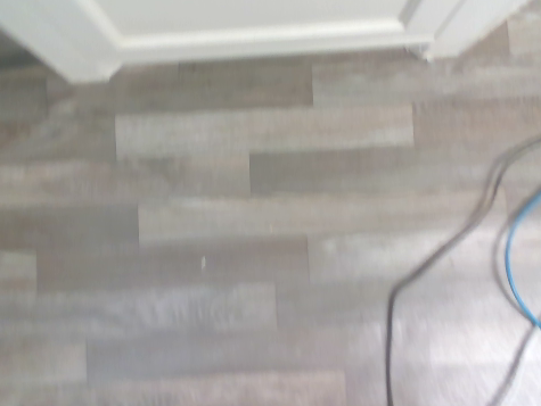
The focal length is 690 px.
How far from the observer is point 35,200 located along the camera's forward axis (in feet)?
3.310

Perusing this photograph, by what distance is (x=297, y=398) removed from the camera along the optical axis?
1.009 m

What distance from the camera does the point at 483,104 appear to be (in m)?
1.014

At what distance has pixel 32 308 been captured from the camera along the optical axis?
1008mm

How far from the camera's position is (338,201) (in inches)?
39.80

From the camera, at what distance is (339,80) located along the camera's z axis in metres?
1.013

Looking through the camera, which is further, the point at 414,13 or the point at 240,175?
the point at 240,175

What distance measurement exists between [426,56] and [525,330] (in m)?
0.422

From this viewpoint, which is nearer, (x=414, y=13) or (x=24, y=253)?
(x=414, y=13)

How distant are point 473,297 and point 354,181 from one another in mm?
239

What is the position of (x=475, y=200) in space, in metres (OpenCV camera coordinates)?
(0.299, -0.004, 1.012)

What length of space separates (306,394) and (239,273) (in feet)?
0.647

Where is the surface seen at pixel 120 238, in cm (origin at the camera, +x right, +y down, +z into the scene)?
(-21.8, 5.1, 100.9)

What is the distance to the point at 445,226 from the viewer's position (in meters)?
1.012

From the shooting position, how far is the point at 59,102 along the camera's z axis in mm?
1009

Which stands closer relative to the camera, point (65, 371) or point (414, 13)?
point (414, 13)

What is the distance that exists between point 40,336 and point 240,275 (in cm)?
29.9

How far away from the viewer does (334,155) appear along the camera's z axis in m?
1.011

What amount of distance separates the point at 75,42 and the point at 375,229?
487 millimetres

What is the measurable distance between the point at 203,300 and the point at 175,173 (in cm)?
19.0

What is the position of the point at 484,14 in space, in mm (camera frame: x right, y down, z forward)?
(261, -231, 837)
